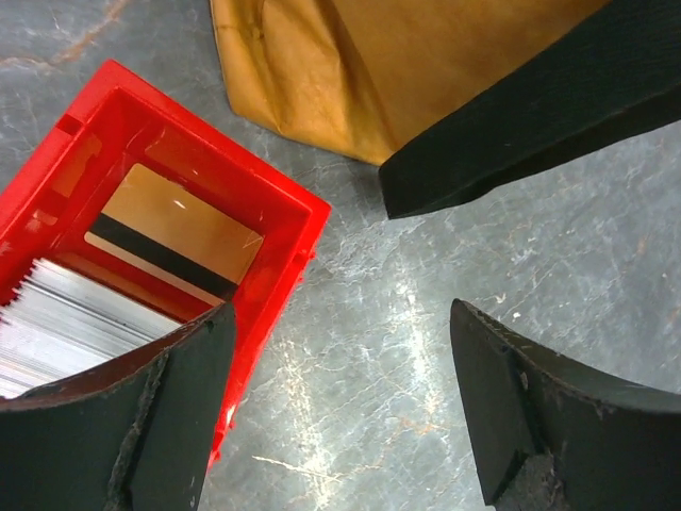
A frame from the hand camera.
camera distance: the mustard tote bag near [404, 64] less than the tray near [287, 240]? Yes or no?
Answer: Yes
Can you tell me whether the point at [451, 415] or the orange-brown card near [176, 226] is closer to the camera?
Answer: The orange-brown card near [176, 226]
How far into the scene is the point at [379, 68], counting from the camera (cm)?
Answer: 21.9cm
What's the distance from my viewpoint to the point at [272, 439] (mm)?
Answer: 268mm
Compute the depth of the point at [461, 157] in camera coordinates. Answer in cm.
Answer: 17.4cm
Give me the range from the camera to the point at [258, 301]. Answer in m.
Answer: 0.210m
